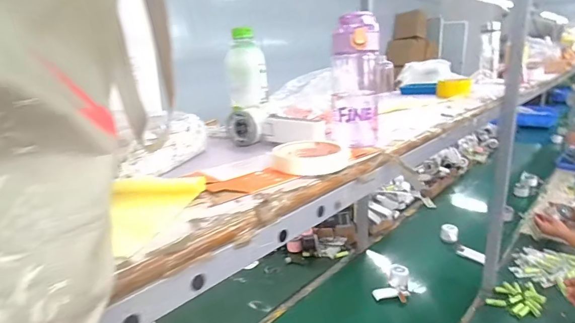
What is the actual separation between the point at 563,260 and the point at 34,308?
57.07 inches

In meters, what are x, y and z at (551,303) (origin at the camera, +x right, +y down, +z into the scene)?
(0.717, 0.386, 1.014)

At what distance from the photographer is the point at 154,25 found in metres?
0.323

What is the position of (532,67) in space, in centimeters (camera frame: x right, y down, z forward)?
(90.1, -34.5, 137.1)

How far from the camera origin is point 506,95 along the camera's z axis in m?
0.960

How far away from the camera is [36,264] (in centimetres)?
19.3

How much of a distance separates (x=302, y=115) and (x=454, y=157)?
1686mm

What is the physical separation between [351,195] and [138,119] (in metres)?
0.267

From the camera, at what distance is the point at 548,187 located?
1.874m

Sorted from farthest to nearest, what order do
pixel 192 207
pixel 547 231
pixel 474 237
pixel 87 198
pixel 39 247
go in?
pixel 474 237
pixel 547 231
pixel 192 207
pixel 87 198
pixel 39 247

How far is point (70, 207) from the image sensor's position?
214mm

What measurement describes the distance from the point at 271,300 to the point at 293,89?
67.0 centimetres

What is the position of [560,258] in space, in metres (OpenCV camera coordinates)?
(0.880, 0.314, 1.203)

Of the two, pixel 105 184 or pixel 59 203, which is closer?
pixel 59 203

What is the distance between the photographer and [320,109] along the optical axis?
683 millimetres

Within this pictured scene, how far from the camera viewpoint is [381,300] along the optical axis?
109.7 cm

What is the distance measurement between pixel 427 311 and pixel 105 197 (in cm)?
107.5

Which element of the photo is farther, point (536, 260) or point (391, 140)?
point (536, 260)

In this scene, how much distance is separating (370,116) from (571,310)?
2.776ft

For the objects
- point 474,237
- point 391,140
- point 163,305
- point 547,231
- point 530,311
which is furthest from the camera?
point 474,237

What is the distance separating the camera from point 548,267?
116.5cm

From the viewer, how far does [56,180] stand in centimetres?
21.3

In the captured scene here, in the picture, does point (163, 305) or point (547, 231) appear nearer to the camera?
point (163, 305)
